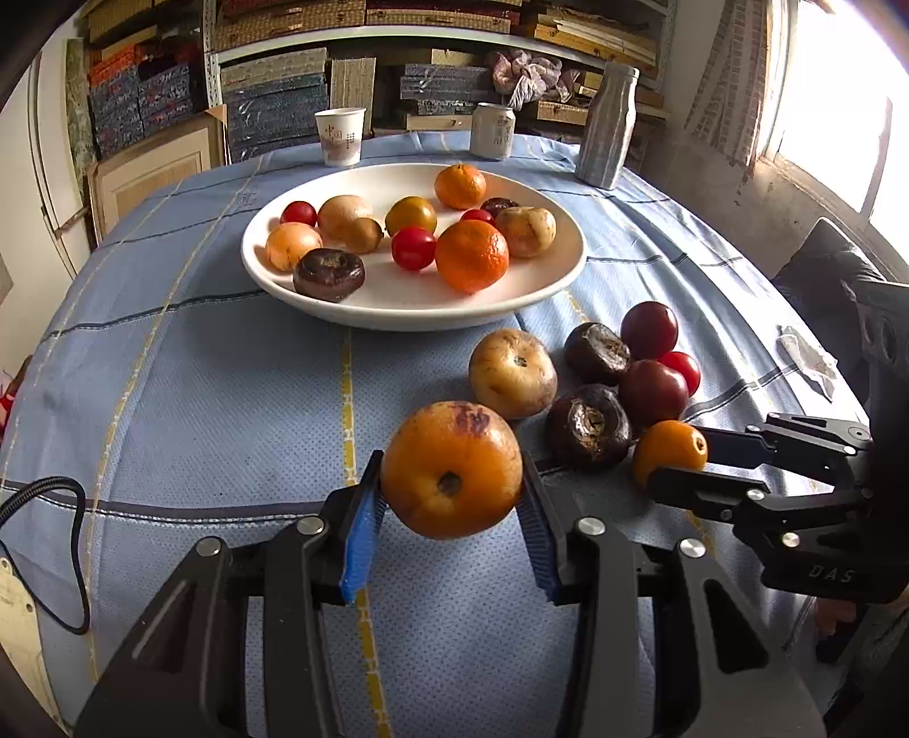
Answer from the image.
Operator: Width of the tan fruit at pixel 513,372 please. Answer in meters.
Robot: 0.040 meters
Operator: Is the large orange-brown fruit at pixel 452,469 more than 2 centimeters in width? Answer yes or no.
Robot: yes
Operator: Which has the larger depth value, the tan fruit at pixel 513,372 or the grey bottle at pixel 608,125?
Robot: the grey bottle
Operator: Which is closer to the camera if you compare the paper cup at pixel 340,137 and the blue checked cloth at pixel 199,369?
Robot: the blue checked cloth
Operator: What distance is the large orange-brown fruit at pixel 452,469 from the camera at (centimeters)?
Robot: 9.2 centimeters
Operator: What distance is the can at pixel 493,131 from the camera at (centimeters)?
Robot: 42.0 centimeters
